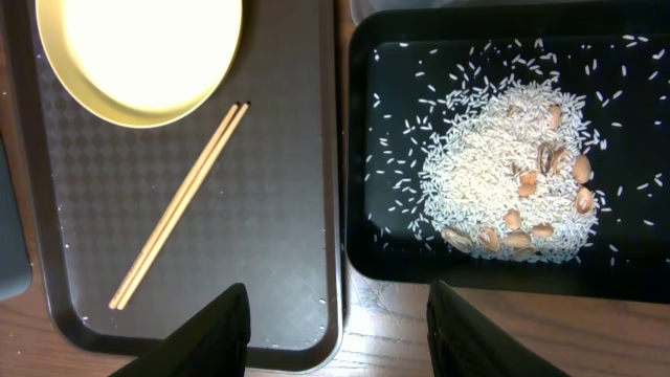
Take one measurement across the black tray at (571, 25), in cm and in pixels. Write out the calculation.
Physical size ≈ 22.3 cm
Opposite edges: (349, 152), (663, 152)
Size in the image = 663 - 349 = 314 px
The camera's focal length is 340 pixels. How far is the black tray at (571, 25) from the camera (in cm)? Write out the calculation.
Depth = focal length * physical size / size in the image = 340 * 22.3 / 314 = 24.1 cm
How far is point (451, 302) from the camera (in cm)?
7.9
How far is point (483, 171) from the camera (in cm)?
25.5
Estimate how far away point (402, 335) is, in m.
0.30
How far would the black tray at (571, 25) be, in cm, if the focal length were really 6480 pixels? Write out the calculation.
Depth = focal length * physical size / size in the image = 6480 * 22.3 / 314 = 460.2 cm
